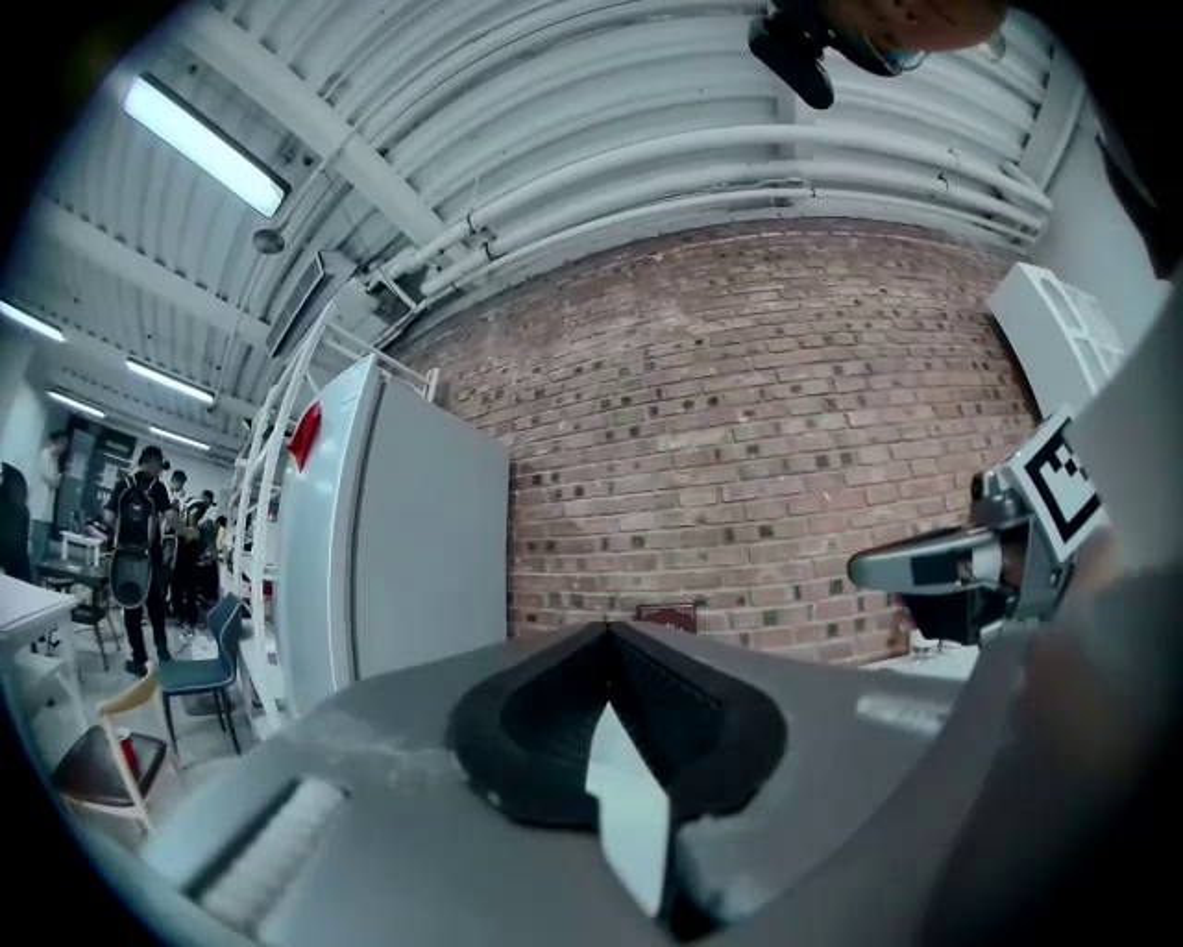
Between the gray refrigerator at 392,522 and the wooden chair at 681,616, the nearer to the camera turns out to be the gray refrigerator.
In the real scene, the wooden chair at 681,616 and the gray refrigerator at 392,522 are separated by 72 cm, point to point.
